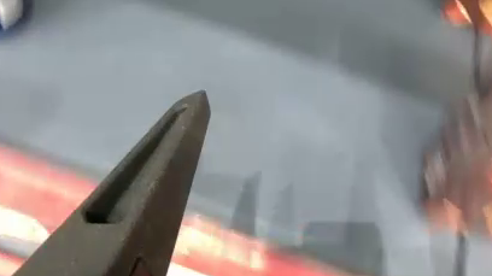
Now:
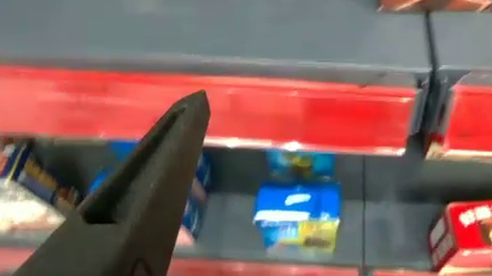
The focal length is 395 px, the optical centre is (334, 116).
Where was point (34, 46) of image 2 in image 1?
[103, 168]
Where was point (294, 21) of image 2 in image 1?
[341, 208]
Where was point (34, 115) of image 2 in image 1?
hidden
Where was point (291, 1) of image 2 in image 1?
[342, 183]
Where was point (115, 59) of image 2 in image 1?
hidden
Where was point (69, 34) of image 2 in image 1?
hidden
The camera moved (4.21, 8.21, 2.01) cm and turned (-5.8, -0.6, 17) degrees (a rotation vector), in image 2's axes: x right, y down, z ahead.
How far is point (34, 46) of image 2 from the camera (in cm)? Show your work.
Match in image 1: (103, 168)
Lens distortion: small
With the camera's turn undone = (103, 168) rotated by (5.8, 0.6, -17) degrees = (131, 191)
Disparity in y = 191 − 46 = 145 px
Pixels from centre = 191 − 116 = 75 px
Depth = (focal length × move down − pixels from centre × move ahead) / disparity = (395 × 8.21 − 75 × 2.01) / 145 = (3242.95 − 150.75) / 145 = 3092.2 / 145 = 21.3 cm
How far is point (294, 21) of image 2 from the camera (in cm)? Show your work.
Match in image 1: (341, 208)
Lens distortion: small
With the camera's turn undone = (341, 208) rotated by (5.8, 0.6, -17) degrees = (365, 161)
Disparity in y = 161 − 21 = 140 px
Pixels from centre = 161 − 116 = 45 px
Depth = (focal length × move down − pixels from centre × move ahead) / disparity = (395 × 8.21 − 45 × 2.01) / 140 = (3242.95 − 90.45) / 140 = 3152.5 / 140 = 22.5 cm
